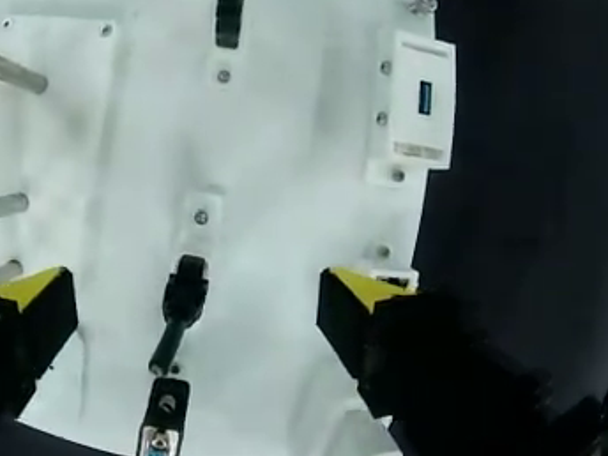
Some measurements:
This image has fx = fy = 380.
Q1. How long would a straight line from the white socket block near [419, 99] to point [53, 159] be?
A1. 142 mm.

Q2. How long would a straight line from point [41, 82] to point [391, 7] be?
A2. 149 mm.

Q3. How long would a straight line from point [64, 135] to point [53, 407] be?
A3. 135 mm.

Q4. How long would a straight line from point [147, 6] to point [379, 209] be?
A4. 124 mm.

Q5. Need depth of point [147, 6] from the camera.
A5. 119 mm.

